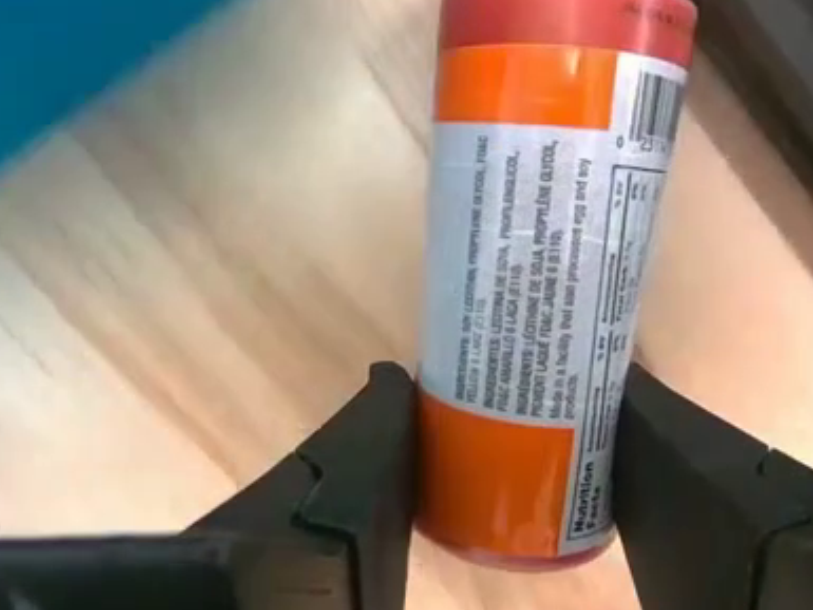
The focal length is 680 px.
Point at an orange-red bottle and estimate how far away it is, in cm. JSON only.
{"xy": [550, 224], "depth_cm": 8.3}
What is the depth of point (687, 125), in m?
0.122
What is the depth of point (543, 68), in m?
0.079
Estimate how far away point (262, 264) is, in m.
0.123
